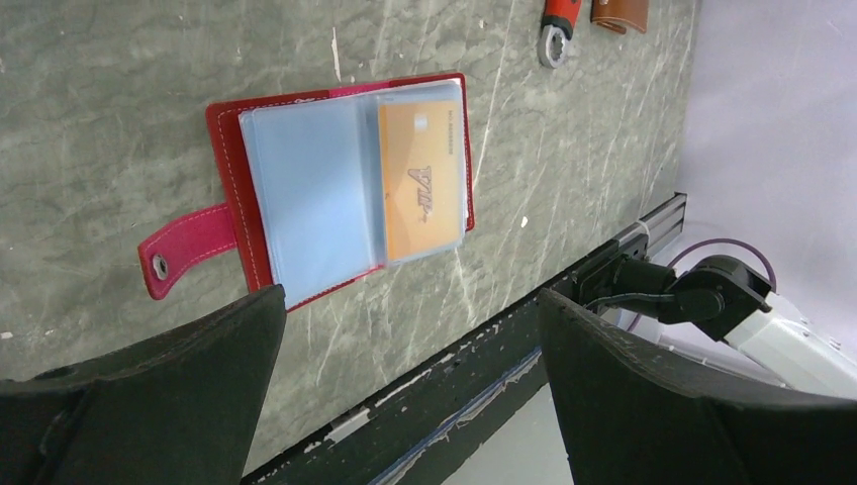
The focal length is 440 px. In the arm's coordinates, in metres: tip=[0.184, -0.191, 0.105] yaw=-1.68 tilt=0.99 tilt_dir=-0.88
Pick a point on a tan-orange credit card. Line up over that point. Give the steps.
Tan-orange credit card: pixel (420, 125)
Going straight down, the gripper lands at: (283, 250)
Offset right in the picture ≈ 0.079 m
Offset up in the picture ≈ 0.058 m
Picture right, in the arm's axes = (cos(yaw), sin(yaw)) = (cos(-1.68), sin(-1.68)) = (-0.109, -0.994)
Picture up, in the arm's axes = (-sin(yaw), cos(yaw)) = (0.994, -0.109)
Move = offset right * picture right + offset up * picture up = 0.079 * (-0.109, -0.994) + 0.058 * (0.994, -0.109) = (0.049, -0.085) m
Target = tip + move = (0.184, -0.191) + (0.049, -0.085) = (0.233, -0.276) m
Distance to move = sqrt(0.049^2 + (-0.085)^2) = 0.098 m
Lined up before moving (within 0.02 m)? 0.098 >= 0.02, so no
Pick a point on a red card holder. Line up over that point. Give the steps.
Red card holder: pixel (221, 227)
Going straight down, the gripper lands at: (283, 250)
Offset right in the picture ≈ -0.025 m
Offset up in the picture ≈ 0.013 m
Picture right, in the arm's axes = (cos(yaw), sin(yaw)) = (cos(-1.68), sin(-1.68)) = (-0.109, -0.994)
Picture up, in the arm's axes = (-sin(yaw), cos(yaw)) = (0.994, -0.109)
Move = offset right * picture right + offset up * picture up = -0.025 * (-0.109, -0.994) + 0.013 * (0.994, -0.109) = (0.016, 0.023) m
Target = tip + move = (0.184, -0.191) + (0.016, 0.023) = (0.200, -0.168) m
Distance to move = sqrt(0.016^2 + 0.023^2) = 0.028 m
Lined up before moving (within 0.02 m)? 0.028 >= 0.02, so no
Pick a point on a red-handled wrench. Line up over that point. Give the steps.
Red-handled wrench: pixel (552, 53)
Going straight down, the gripper lands at: (283, 250)
Offset right in the picture ≈ 0.238 m
Offset up in the picture ≈ 0.118 m
Picture right, in the arm's axes = (cos(yaw), sin(yaw)) = (cos(-1.68), sin(-1.68)) = (-0.109, -0.994)
Picture up, in the arm's axes = (-sin(yaw), cos(yaw)) = (0.994, -0.109)
Move = offset right * picture right + offset up * picture up = 0.238 * (-0.109, -0.994) + 0.118 * (0.994, -0.109) = (0.091, -0.249) m
Target = tip + move = (0.184, -0.191) + (0.091, -0.249) = (0.275, -0.440) m
Distance to move = sqrt(0.091^2 + (-0.249)^2) = 0.265 m
Lined up before moving (within 0.02 m)? 0.265 >= 0.02, so no
